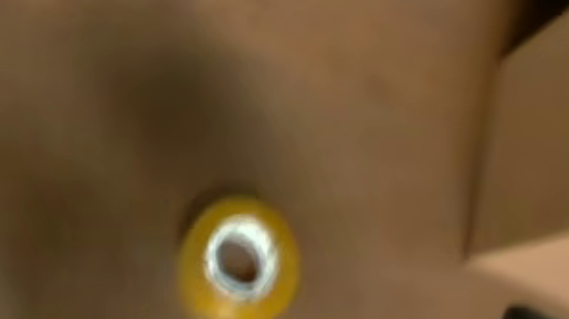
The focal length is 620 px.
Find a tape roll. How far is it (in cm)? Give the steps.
Position in the image: (239, 260)
Edge pixels: (180, 262), (298, 262)
Size in pixels = 298 - 180 = 118 px
Real size ≈ 5.5 cm
Depth = focal length · real size / size in pixels = 620 · 5.5 / 118 = 28.9 cm
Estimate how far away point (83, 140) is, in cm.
31.0
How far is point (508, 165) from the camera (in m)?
0.322
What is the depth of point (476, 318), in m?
0.315
